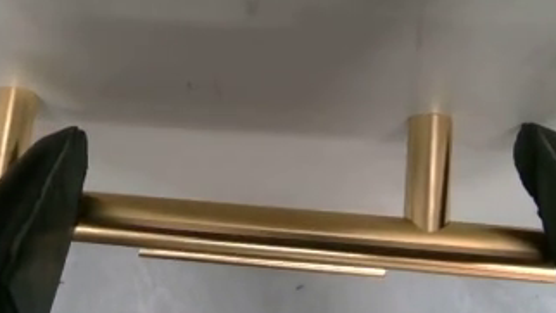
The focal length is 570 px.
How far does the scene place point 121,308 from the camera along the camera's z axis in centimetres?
51.2

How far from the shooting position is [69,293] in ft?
1.694

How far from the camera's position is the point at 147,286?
1.688ft

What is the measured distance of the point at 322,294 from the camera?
0.505 meters

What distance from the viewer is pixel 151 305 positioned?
1.676ft
